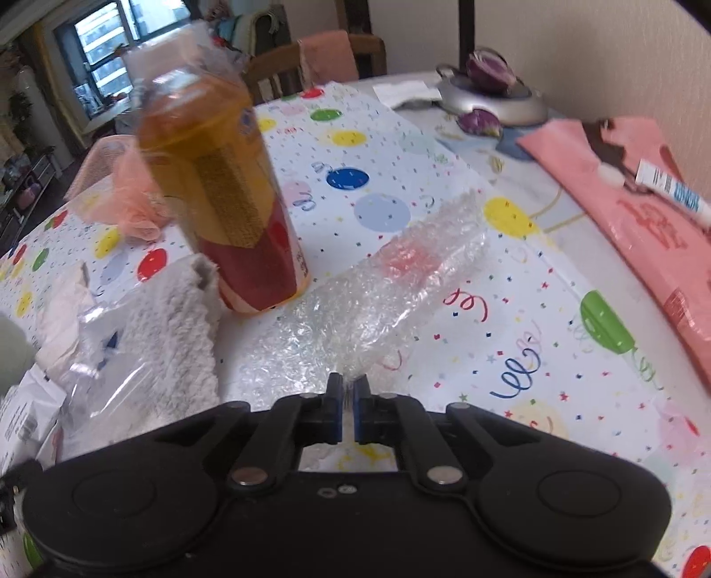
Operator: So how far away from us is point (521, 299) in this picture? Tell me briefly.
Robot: Around 8.0 inches.
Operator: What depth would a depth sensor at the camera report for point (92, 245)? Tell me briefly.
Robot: 12.7 inches or so.
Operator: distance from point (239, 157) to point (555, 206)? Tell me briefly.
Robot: Around 10.5 inches, point to point.
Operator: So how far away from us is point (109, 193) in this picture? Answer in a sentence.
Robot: The camera is 10.2 inches from point (109, 193).
